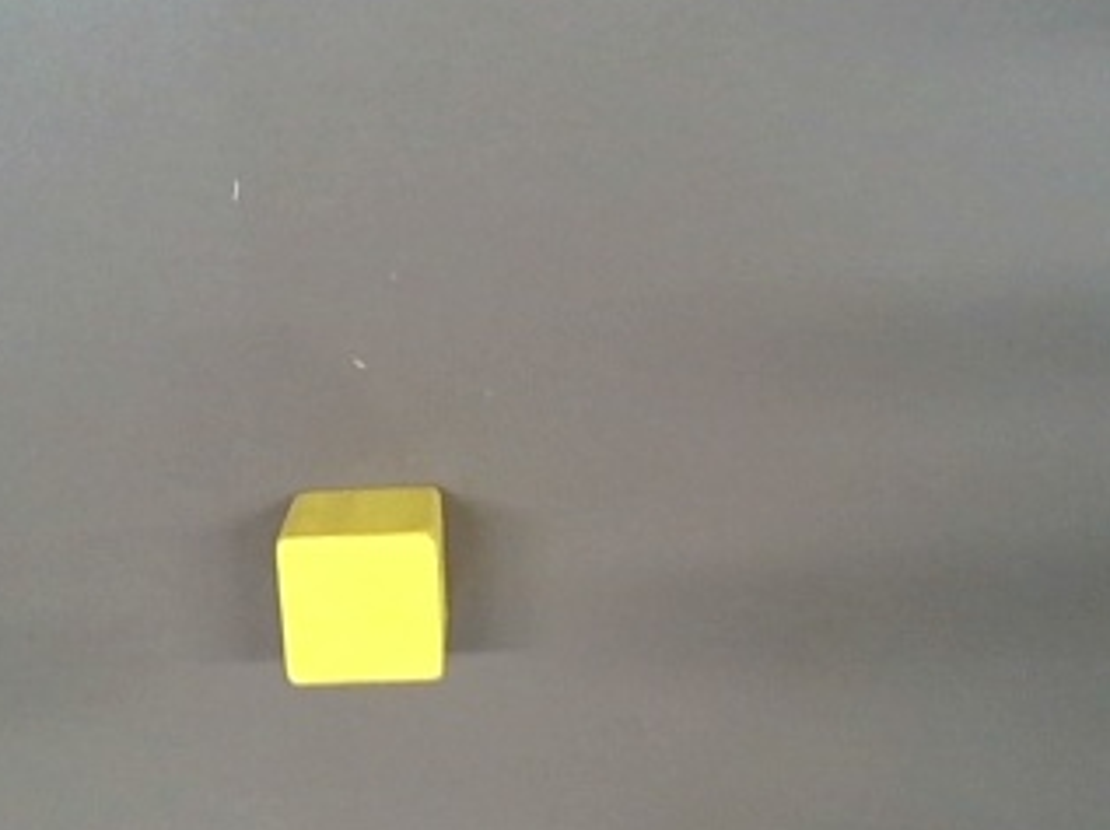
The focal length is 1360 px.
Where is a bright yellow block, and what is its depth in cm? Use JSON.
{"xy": [358, 551], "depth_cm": 41.0}
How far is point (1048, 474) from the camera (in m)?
0.444
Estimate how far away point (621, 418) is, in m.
0.445
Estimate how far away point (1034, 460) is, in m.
0.442
